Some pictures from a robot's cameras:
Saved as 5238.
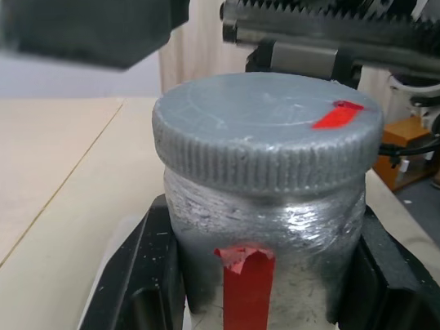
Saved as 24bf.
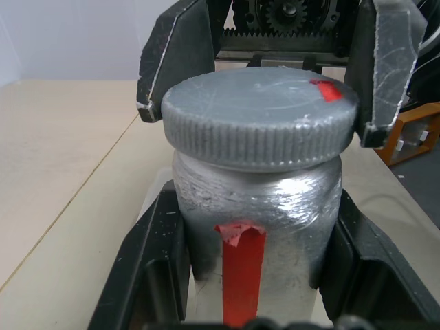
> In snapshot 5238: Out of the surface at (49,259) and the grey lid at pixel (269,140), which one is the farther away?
the surface at (49,259)
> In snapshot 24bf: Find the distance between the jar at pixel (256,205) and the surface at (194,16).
approx. 60mm
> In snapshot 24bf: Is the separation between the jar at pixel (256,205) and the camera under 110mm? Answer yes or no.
yes
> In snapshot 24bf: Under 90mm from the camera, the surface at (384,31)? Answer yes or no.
yes
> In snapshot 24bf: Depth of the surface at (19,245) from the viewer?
approx. 227mm
